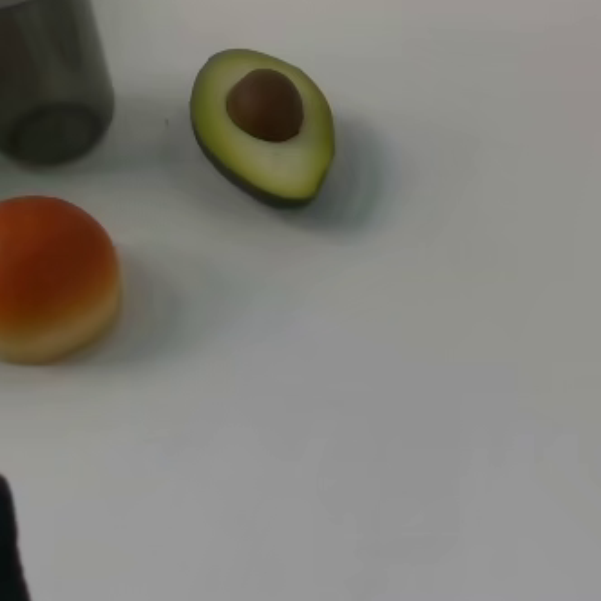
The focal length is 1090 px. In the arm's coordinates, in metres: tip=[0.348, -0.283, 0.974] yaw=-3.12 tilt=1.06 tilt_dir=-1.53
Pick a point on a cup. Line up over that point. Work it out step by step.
Cup: pixel (19, 37)
Going straight down, the gripper lands: below the image
Gap right in the image ≈ -0.133 m
Gap up in the image ≈ 0.221 m
Image right, in the arm's axes = (cos(yaw), sin(yaw)) = (cos(-3.12), sin(-3.12)) = (-1.000, -0.022)
Image up, in the arm's axes = (-sin(yaw), cos(yaw)) = (0.022, -1.000)
Move = gap right × image right + gap up × image up = -0.133 × (-1.000, -0.022) + 0.221 × (0.022, -1.000) = (0.138, -0.218) m
Target = tip + move = (0.348, -0.283) + (0.138, -0.218) = (0.486, -0.501) m
Distance to move = √(0.138² + (-0.218)²) = 0.258 m
Lined up before moving (within 0.02 m)? 0.258 ≥ 0.02, so no
